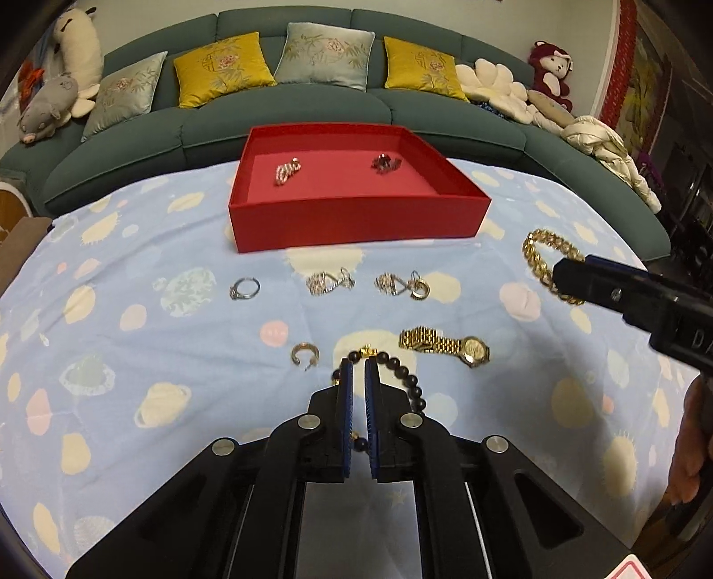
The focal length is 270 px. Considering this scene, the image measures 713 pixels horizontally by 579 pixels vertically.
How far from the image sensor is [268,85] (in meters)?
0.855

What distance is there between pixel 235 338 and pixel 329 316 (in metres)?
0.067

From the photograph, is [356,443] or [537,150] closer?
[356,443]

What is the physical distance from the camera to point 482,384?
167 millimetres

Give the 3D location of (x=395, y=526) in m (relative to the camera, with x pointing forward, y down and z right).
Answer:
(0.107, 0.118, 0.020)

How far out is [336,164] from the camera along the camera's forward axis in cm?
35.4

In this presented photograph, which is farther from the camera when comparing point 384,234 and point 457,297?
point 384,234

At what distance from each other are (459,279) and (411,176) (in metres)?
0.202

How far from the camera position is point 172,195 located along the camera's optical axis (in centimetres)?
28.3

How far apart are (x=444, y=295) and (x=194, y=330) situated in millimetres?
192

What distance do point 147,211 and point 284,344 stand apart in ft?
0.882

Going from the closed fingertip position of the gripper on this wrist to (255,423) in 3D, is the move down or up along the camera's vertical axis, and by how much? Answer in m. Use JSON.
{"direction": "down", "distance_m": 0.035}

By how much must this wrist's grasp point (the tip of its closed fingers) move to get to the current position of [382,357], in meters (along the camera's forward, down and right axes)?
(0.043, 0.002, 0.016)

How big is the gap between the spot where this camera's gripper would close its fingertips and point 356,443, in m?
0.044

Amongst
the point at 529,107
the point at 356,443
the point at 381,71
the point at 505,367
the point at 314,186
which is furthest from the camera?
the point at 529,107

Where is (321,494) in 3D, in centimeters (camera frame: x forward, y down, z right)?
(11.6, 10.1, -1.9)

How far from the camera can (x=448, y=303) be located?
210 mm

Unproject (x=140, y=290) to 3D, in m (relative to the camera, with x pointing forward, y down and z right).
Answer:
(0.184, -0.008, -0.188)

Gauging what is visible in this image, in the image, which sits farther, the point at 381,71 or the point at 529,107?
the point at 529,107

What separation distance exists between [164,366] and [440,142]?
1.054 meters

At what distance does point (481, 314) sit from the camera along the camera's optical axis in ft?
0.676

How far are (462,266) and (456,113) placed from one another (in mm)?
976

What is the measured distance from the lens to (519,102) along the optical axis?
116.7 centimetres

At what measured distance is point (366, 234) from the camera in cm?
23.7

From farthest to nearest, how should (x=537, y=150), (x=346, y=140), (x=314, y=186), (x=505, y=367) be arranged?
(x=537, y=150), (x=346, y=140), (x=314, y=186), (x=505, y=367)

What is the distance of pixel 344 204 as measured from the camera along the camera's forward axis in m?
0.208

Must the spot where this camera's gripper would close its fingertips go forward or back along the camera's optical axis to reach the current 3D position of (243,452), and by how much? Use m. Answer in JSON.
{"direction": "back", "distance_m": 0.064}
